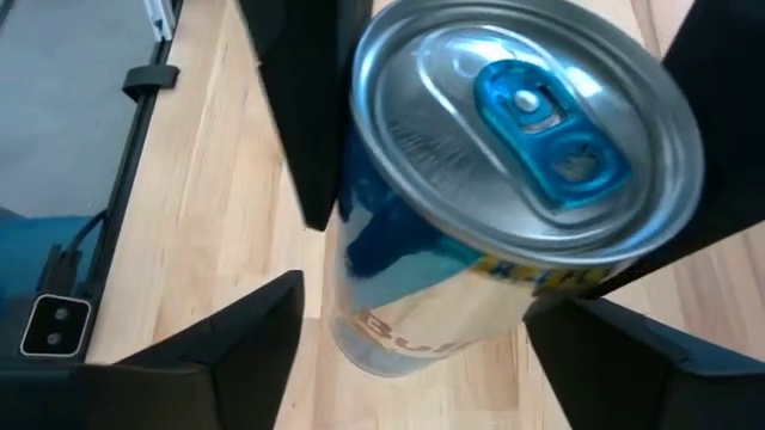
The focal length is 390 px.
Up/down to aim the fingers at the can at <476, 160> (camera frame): up
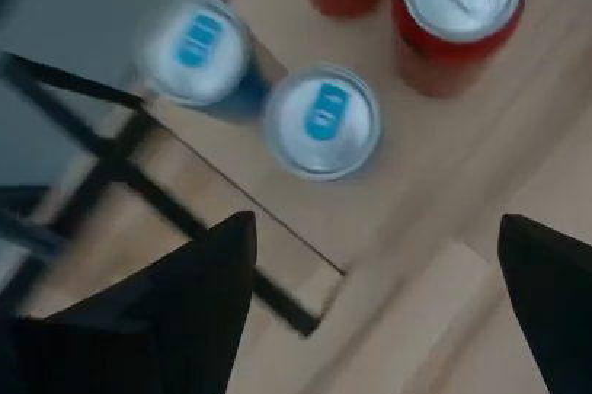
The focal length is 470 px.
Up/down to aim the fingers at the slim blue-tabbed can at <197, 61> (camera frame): up
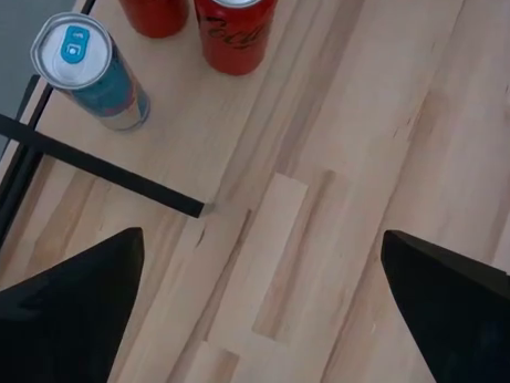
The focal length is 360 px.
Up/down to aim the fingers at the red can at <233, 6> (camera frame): up
